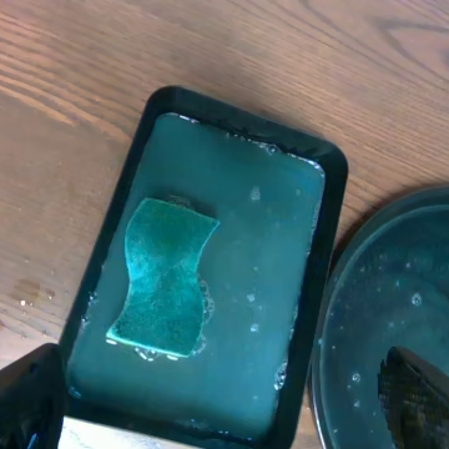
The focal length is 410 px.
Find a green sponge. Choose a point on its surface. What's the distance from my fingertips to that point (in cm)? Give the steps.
Where the fingertips would meet: at (220, 368), depth ≈ 9.5 cm
Green sponge: at (165, 277), depth ≈ 31.9 cm
Ahead = object depth - fingertip depth = 31.9 - 9.5 = 22.4 cm
Right of the fingertips ≈ -4.5 cm
Down from the fingertips ≈ 0.8 cm
Distance = sqrt(ahead^2 + right^2 + down^2) = sqrt(22.4^2 + (-4.5)^2 + 0.8^2) = 22.9 cm
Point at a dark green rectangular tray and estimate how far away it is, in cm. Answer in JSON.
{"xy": [257, 250], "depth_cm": 36.6}
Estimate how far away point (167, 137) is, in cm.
36.9
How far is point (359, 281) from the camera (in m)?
0.379
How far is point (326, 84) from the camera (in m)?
0.427
